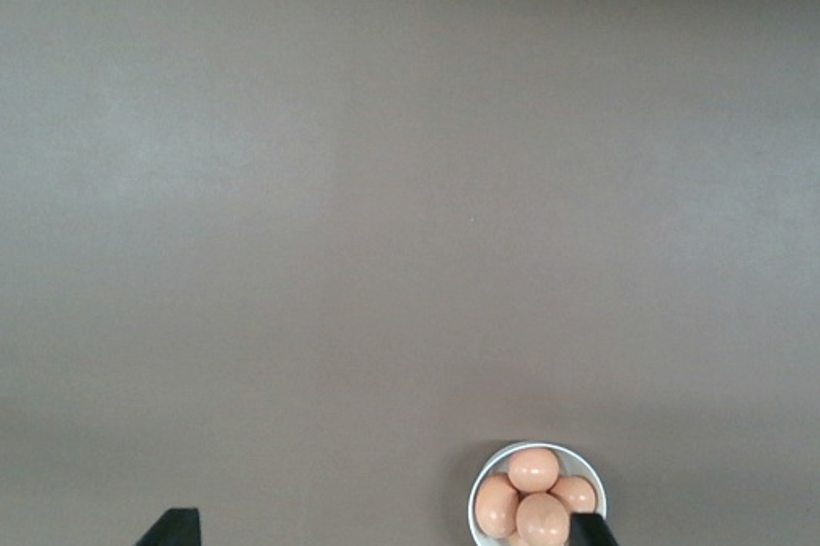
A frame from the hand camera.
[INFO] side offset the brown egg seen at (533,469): right by 0.100 m
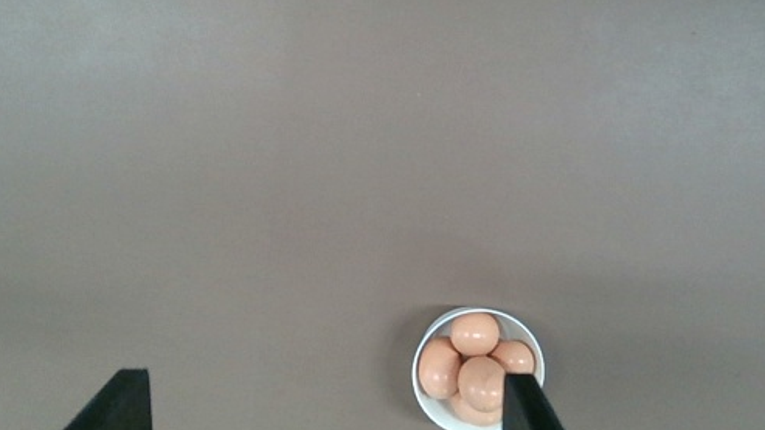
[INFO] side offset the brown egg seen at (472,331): right by 0.103 m
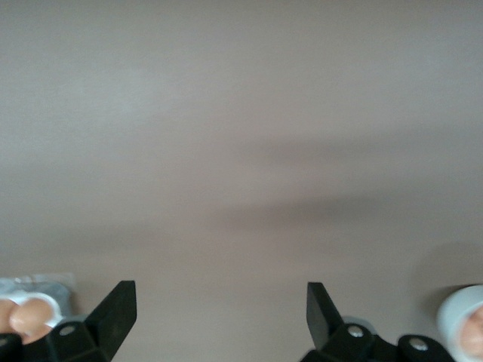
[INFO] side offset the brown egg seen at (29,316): left by 0.259 m
